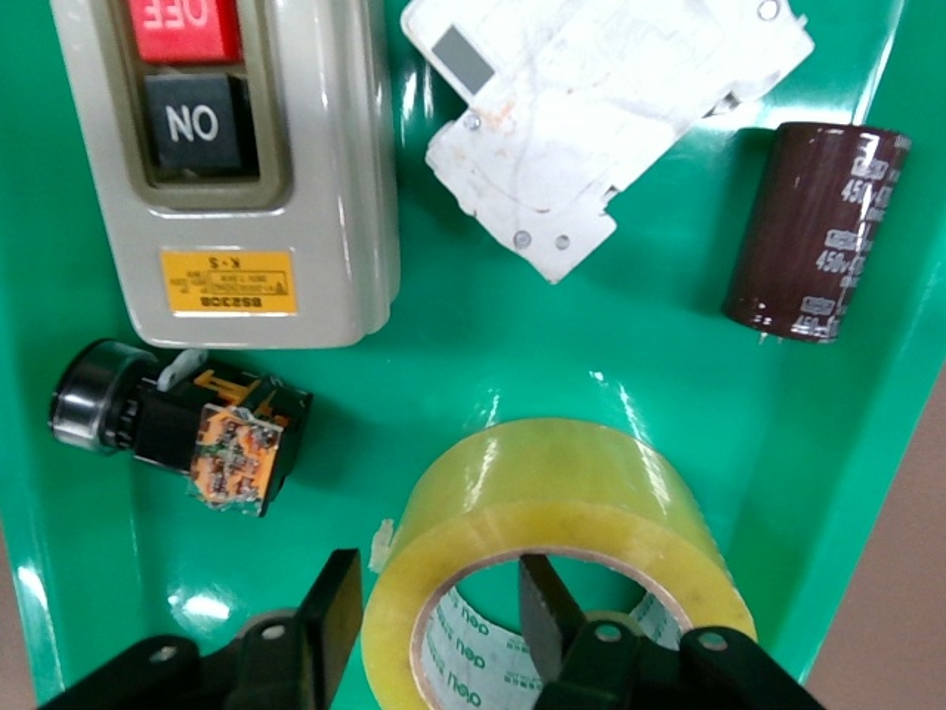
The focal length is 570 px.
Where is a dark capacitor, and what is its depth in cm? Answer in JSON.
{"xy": [813, 228], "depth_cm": 13.6}
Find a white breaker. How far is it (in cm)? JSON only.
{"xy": [591, 104], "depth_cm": 12.3}
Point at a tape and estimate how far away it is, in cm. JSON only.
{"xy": [555, 518], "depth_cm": 14.2}
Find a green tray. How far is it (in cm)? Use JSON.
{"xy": [518, 372], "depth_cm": 18.3}
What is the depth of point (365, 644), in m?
0.159
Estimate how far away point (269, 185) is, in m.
0.119
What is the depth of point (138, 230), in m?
0.125
